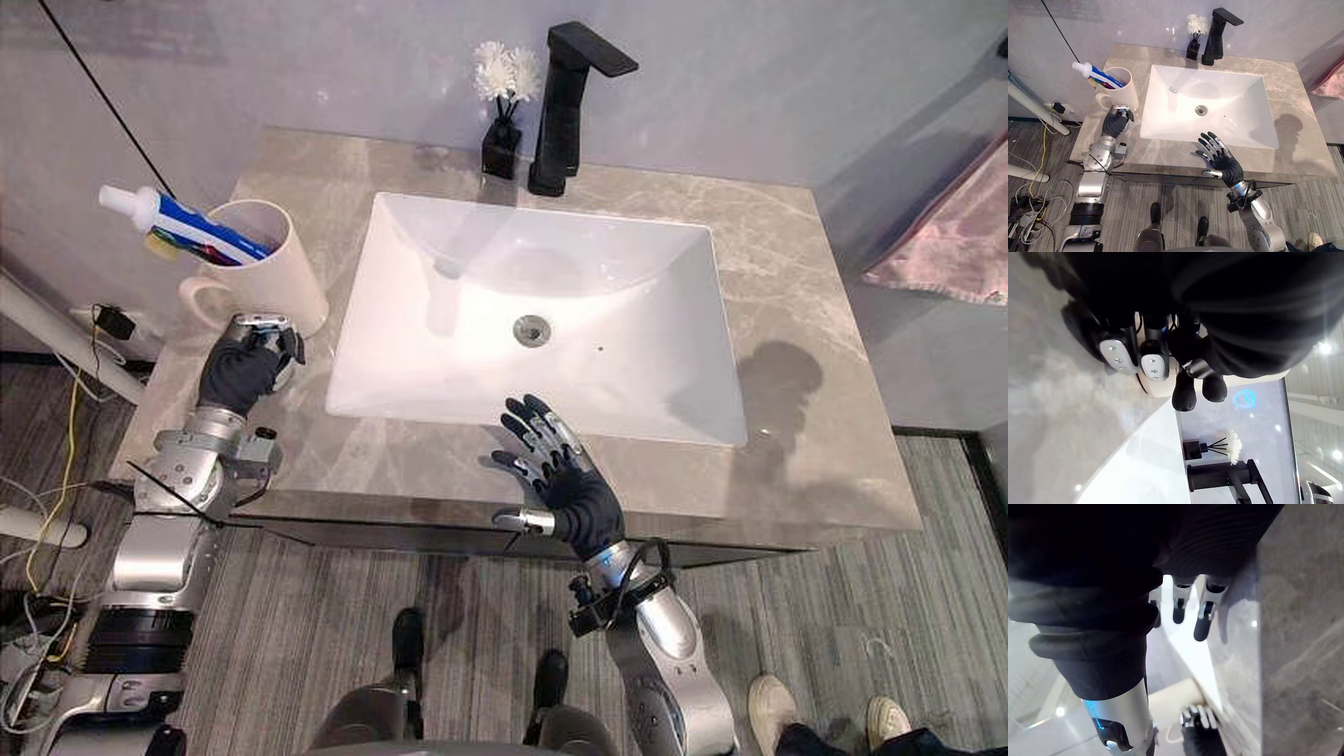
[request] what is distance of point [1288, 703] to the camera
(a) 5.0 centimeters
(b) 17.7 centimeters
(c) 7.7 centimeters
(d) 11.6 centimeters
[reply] b
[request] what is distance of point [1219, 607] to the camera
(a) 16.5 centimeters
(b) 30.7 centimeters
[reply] a
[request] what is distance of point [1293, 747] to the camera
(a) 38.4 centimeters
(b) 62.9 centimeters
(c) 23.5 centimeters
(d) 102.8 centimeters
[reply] c
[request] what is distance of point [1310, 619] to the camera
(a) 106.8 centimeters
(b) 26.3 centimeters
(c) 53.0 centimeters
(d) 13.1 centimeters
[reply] d
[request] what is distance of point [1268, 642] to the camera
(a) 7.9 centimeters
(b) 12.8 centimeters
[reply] b
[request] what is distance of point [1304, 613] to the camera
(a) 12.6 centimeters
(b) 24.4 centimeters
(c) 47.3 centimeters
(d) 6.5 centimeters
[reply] a
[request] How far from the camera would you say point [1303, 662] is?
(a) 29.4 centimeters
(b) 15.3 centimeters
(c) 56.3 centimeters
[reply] b
